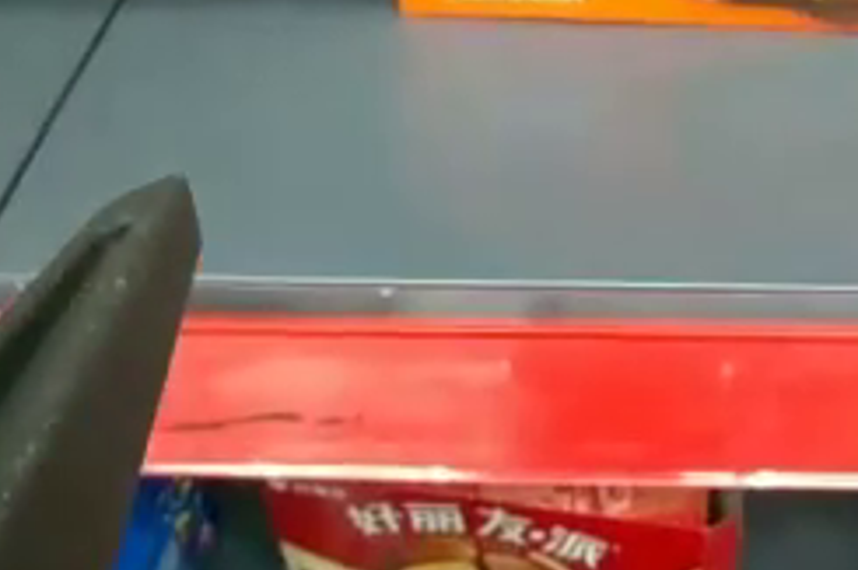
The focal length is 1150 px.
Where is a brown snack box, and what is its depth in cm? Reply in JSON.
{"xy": [523, 550], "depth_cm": 59.6}
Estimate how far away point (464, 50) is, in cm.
34.7
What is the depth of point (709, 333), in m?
0.26
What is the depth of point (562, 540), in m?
0.59
